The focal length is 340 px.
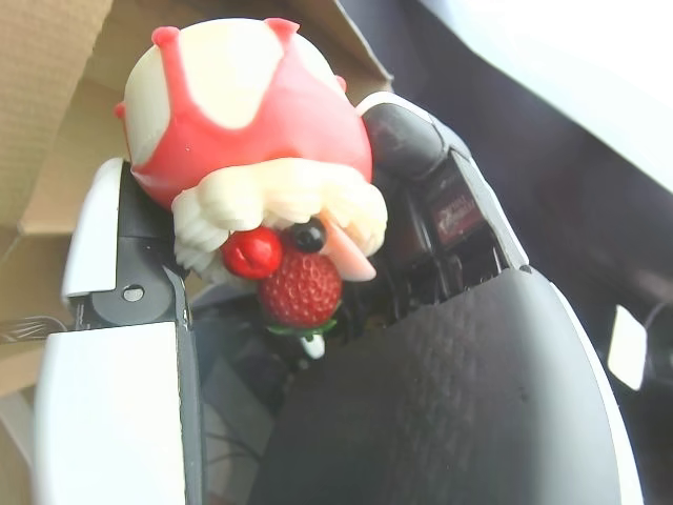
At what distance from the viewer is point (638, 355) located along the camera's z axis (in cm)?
30.4
